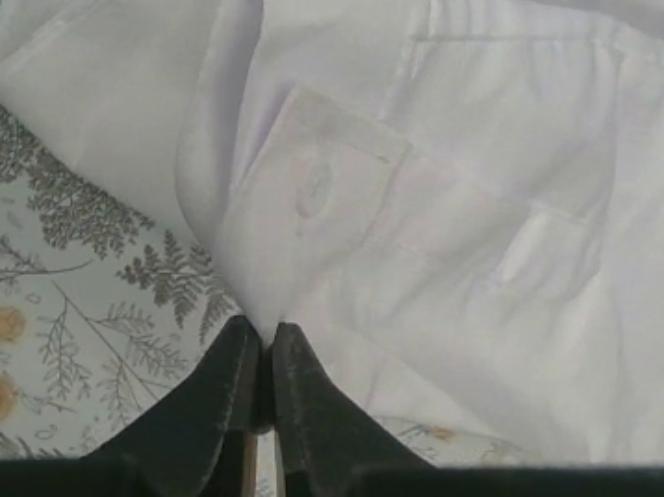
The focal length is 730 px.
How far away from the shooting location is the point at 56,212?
336 mm

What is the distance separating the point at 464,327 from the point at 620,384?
82 millimetres

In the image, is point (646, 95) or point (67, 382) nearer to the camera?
point (646, 95)

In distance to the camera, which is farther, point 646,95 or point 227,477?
point 646,95

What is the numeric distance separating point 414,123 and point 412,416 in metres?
0.133

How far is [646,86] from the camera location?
327 mm

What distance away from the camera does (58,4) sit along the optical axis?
1.034 ft

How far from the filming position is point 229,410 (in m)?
0.094

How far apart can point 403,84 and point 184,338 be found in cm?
15.8

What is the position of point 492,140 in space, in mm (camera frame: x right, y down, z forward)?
(66, -45, 310)

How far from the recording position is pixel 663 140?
33.1cm

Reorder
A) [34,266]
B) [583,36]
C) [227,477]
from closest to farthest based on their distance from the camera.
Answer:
[227,477], [583,36], [34,266]

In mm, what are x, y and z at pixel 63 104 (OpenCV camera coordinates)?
(-120, -64, 317)

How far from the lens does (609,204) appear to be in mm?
329

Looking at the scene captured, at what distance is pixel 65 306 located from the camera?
344 mm

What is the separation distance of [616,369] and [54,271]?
0.870 feet

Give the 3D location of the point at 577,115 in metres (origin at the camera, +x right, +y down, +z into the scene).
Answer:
(0.104, -0.057, 0.319)

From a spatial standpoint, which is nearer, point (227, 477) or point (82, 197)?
point (227, 477)

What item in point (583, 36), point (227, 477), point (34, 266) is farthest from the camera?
point (34, 266)

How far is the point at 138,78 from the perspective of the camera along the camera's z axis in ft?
1.051

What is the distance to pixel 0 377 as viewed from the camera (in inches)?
13.72

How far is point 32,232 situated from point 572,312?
25.1cm

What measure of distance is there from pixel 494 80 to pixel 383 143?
54 millimetres
